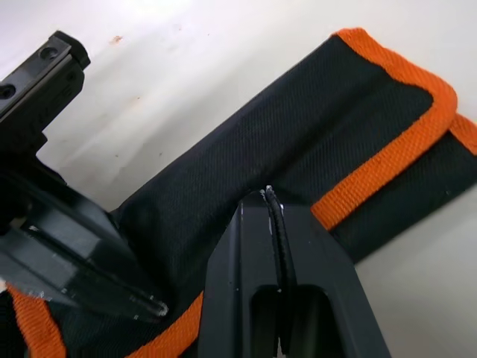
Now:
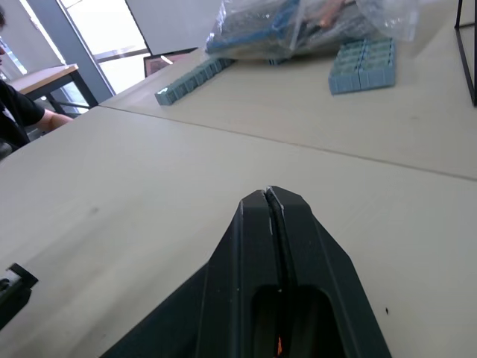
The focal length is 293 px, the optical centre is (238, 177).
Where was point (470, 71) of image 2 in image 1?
out of view
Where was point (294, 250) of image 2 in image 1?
on the gripper
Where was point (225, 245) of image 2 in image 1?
on the gripper
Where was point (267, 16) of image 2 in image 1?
out of view
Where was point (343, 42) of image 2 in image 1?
out of view
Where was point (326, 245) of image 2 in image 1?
on the gripper
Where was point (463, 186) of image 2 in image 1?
out of view
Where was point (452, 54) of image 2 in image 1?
out of view
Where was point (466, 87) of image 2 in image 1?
out of view
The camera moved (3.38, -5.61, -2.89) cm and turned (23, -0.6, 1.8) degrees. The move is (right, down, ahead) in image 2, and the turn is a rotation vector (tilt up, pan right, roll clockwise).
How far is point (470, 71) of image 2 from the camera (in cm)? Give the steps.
Same point in image 1: out of view, so can't triangulate
Depth ≈ 24.3 cm
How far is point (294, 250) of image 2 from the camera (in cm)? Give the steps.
Same point in image 1: it moves with the camera, so can't triangulate
Depth ≈ 6.4 cm
